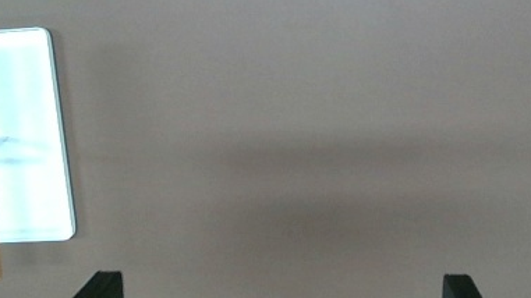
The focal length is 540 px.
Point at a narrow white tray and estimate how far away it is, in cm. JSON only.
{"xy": [16, 78], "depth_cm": 59.4}
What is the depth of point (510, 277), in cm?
59.3
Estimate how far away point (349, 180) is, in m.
0.590
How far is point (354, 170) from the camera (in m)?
0.589
